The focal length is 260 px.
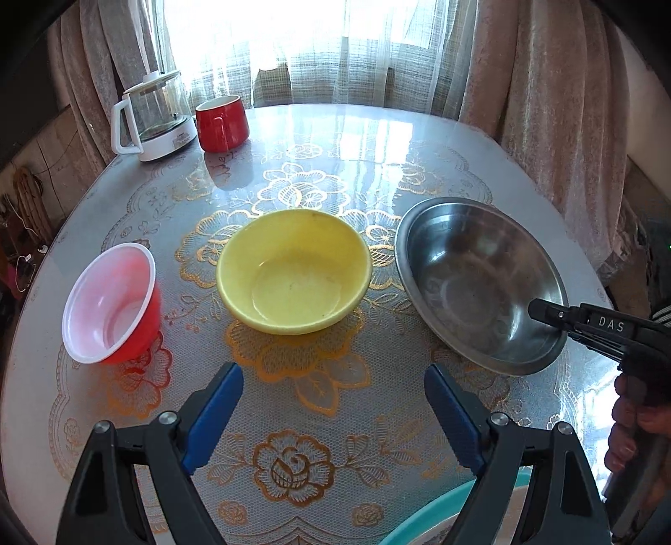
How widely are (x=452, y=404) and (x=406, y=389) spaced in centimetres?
10.1

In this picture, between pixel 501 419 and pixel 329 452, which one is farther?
pixel 329 452

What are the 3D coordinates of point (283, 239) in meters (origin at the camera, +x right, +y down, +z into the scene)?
(-0.044, -0.047, 0.220)

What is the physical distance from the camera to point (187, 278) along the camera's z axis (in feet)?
0.723

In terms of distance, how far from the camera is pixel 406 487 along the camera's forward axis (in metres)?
0.135

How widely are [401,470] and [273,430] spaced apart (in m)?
0.095

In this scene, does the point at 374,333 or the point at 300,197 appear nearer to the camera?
the point at 374,333

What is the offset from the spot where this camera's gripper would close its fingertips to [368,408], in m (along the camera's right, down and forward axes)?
(0.025, 0.048, 0.037)

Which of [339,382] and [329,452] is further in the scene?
[339,382]

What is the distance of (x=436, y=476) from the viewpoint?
0.139 m

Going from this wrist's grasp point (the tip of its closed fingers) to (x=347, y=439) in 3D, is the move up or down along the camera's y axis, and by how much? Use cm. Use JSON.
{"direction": "down", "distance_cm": 6.6}

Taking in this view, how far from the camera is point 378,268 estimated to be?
23.5 cm

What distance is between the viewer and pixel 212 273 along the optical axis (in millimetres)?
225

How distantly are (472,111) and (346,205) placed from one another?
0.684m

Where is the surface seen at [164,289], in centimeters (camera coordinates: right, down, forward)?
(-16.5, -0.3, 21.2)

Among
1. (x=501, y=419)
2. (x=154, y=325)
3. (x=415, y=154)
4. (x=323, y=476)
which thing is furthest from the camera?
(x=415, y=154)

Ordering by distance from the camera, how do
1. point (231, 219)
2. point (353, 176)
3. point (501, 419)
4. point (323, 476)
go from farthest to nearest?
point (353, 176), point (231, 219), point (323, 476), point (501, 419)

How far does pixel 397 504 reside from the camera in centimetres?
12.8

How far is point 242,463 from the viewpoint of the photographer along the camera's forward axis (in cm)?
14.1

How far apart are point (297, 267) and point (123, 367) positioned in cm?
19.1

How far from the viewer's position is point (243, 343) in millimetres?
190

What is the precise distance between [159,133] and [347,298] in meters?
0.455

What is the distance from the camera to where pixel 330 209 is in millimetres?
278

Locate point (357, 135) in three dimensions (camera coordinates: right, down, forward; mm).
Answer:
(43, -282, 398)

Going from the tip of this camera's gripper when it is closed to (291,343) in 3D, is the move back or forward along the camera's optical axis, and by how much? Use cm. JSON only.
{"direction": "forward", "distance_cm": 6.2}

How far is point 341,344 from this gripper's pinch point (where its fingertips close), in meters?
0.064

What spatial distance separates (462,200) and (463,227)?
27 millimetres
